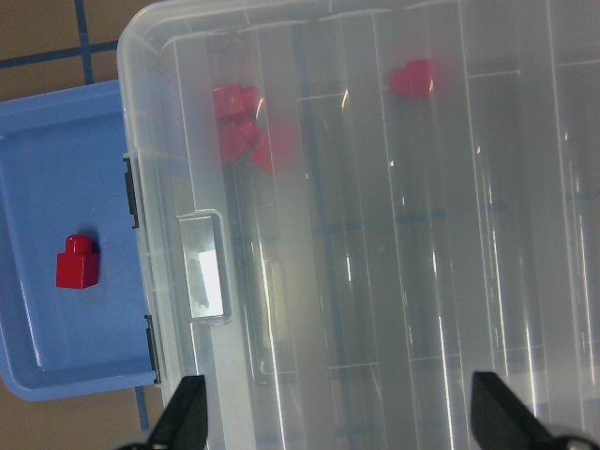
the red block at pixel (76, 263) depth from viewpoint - 47.4cm.
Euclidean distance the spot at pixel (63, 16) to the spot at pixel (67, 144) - 14.3cm.
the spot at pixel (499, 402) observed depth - 12.4cm.
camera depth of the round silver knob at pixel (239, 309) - Can't see any round silver knob.
